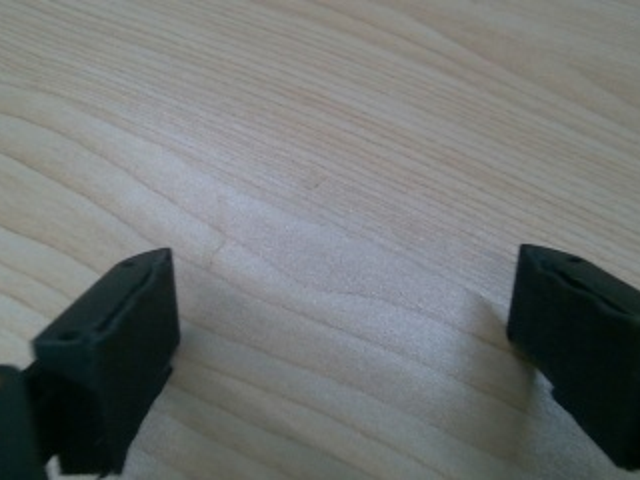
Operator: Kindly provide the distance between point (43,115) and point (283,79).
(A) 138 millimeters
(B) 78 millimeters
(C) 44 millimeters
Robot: (B) 78 millimeters
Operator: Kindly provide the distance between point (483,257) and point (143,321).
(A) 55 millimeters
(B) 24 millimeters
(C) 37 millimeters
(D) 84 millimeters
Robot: (D) 84 millimeters
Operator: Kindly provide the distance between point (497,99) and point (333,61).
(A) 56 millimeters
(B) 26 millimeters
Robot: (A) 56 millimeters
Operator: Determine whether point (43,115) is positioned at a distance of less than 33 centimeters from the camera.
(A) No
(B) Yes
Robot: (B) Yes
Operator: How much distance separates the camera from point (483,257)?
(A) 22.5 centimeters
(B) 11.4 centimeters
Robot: (B) 11.4 centimeters
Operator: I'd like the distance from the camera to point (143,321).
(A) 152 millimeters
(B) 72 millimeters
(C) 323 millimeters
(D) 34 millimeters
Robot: (B) 72 millimeters
